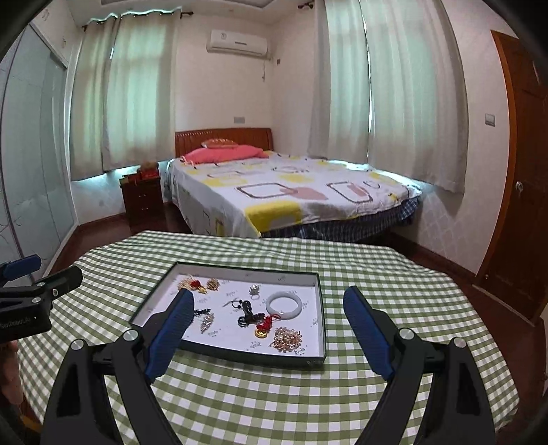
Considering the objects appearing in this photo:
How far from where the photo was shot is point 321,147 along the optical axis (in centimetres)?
211.8

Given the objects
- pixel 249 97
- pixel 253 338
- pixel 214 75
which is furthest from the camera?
pixel 249 97

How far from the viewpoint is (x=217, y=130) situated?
2.492m

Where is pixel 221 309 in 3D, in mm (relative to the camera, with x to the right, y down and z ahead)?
(-99, 166, 373)

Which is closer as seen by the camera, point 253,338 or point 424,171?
point 253,338

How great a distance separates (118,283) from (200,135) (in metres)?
2.384

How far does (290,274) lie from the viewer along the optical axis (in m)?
0.440

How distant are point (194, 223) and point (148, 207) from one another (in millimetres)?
1106

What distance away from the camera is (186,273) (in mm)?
468

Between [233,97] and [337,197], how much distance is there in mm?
2338

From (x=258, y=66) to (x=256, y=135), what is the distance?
110.1 centimetres

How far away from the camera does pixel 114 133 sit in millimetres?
1698

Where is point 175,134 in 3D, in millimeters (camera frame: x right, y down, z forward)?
(-1166, -1073, 2207)

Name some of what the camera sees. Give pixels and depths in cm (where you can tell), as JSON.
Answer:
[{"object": "black cord pendant", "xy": [247, 314]}, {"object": "white bangle", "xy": [284, 304]}, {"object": "red charm", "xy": [195, 284], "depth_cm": 42.5}, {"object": "brown door", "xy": [527, 191]}]

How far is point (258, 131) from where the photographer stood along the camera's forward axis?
9.257 feet

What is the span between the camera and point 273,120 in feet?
9.315

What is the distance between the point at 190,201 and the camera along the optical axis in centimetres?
130.1

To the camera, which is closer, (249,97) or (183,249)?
(183,249)
